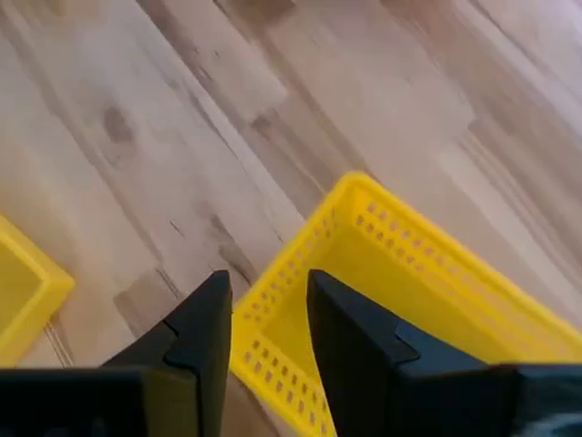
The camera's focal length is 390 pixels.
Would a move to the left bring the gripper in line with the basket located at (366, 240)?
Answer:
No
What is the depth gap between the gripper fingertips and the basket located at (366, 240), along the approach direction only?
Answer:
12.6 centimetres
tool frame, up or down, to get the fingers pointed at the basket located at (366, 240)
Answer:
Down
